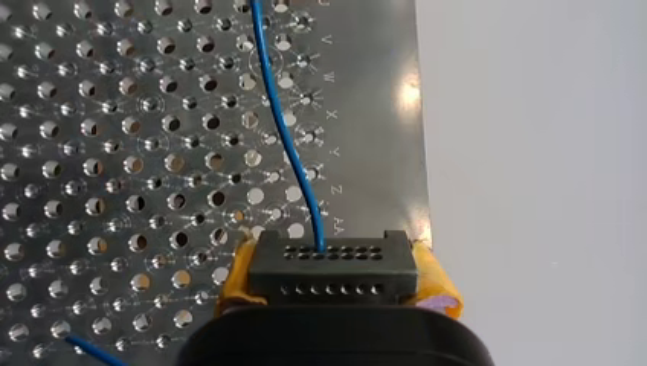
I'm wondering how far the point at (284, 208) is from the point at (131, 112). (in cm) 9.2 cm
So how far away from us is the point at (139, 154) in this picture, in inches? 9.3 in
